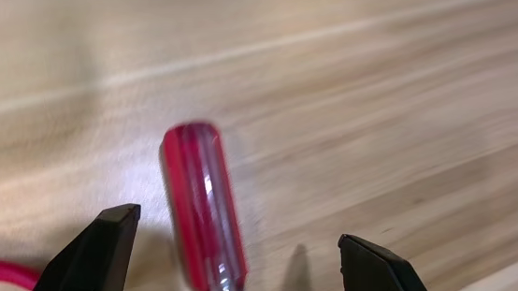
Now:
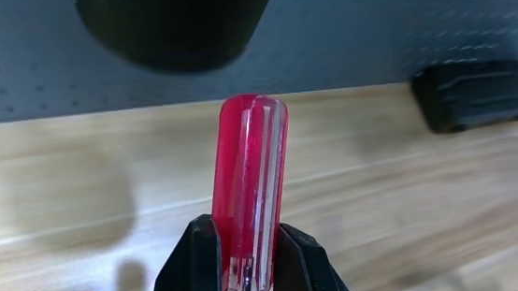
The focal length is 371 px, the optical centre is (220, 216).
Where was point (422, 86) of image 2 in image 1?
out of view
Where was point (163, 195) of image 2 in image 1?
[83, 13]
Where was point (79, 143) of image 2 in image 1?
out of view
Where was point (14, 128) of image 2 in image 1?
out of view
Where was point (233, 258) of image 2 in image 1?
moved
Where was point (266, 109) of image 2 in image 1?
moved
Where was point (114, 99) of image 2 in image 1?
out of view
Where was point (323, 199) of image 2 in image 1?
[437, 8]
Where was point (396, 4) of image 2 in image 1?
out of view
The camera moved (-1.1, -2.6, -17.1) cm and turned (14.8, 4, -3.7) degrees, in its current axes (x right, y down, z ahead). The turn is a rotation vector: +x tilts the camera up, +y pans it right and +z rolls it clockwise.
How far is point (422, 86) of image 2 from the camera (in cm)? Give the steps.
In image 1: out of view, so can't triangulate
Depth ~ 44.3 cm
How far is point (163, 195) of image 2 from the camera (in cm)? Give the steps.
In image 1: (83, 13)
Lens distortion: small
With the camera's turn undone = (83, 13) rotated by (-14.8, -4, 3.7) degrees = (78, 113)
Parallax in x = 78 - 163 = -85 px
Pixels from centre = 78 - 220 = -142 px
Depth = (focal length * move right - pixels from centre * move ahead) / parallax = (371 * (-1.1) - (-142) * (-17.1)) / (-85) = (-408.1 - 2428.2) / (-85) = -2836.3 / (-85) = 33.4 cm
